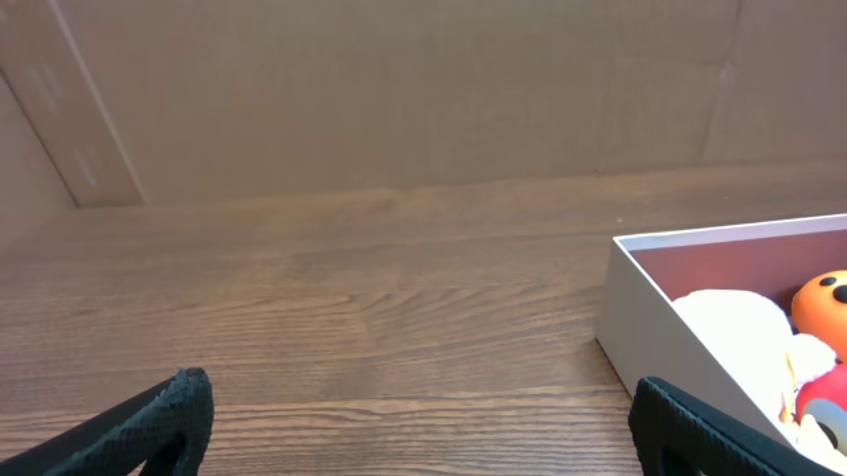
(1) What's the forward offset of the orange toy at (818, 304) from the fingertips along the tool axis?
A. 16.3 cm B. 7.2 cm C. 10.8 cm
Solution: A
(2) Lateral offset, tool tip to the orange toy at (818, 304)?
A. left 25.9 cm B. right 25.9 cm
Solution: B
